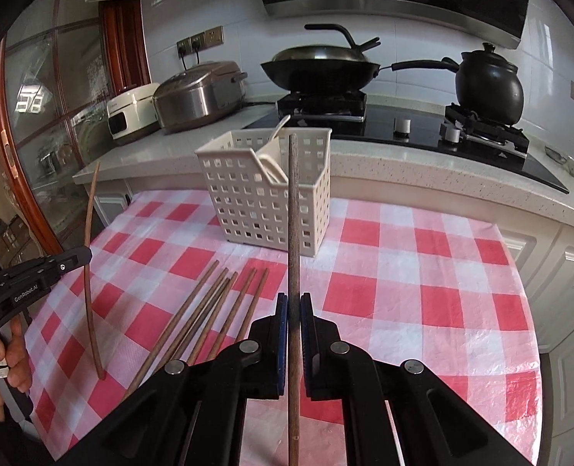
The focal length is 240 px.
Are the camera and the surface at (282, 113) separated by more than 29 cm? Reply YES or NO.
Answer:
YES
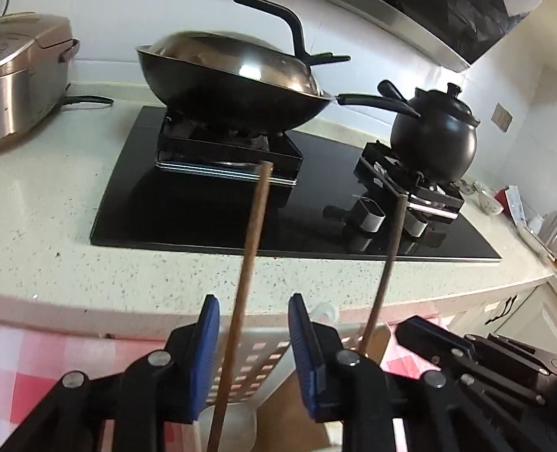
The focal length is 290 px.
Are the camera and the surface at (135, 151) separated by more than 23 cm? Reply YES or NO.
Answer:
YES
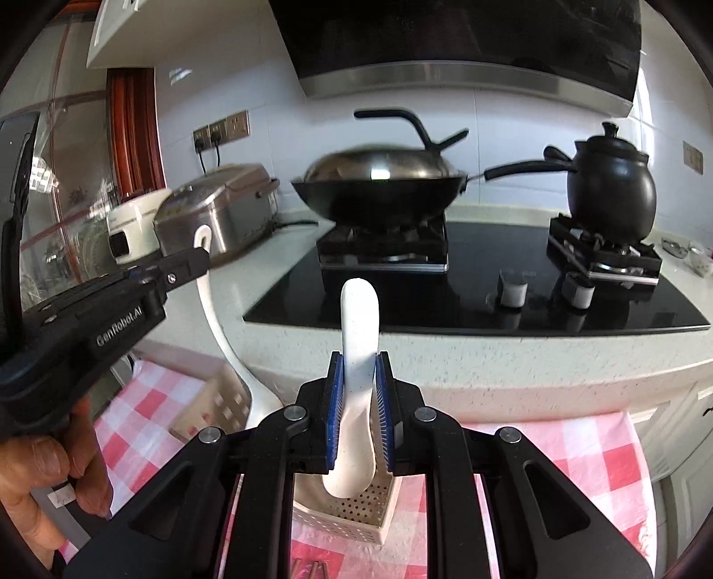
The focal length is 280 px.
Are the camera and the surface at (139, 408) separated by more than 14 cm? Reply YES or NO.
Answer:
YES
